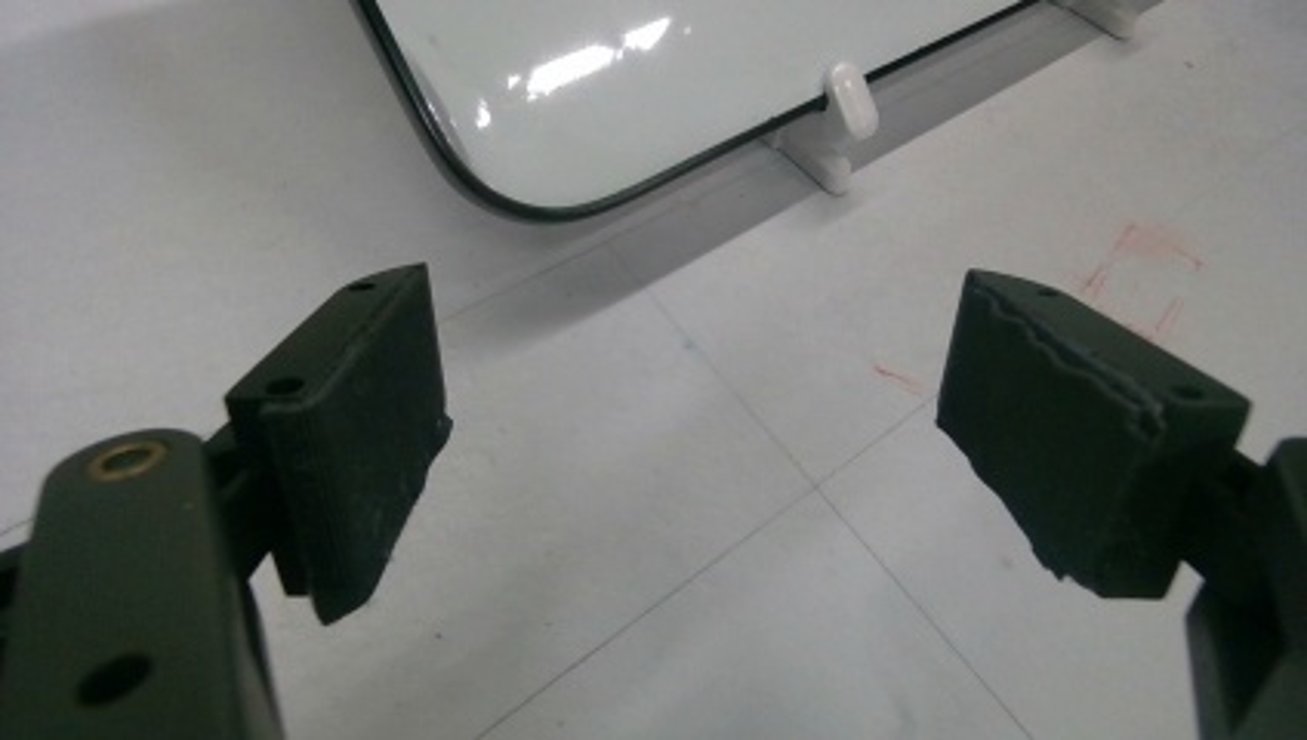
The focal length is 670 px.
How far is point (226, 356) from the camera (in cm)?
17.0
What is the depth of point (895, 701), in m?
0.141
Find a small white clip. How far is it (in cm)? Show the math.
Position in the image: (818, 140)
Opposite edges: (804, 168), (868, 97)
Size in pixels = √((868 − 804)² + (168 − 97)²) = 96 px
True size ≈ 3.0 cm
Distance from the camera = focal length × true size / size in pixels = 670 × 3.0 / 96 = 20.9 cm
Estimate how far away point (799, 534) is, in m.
0.159
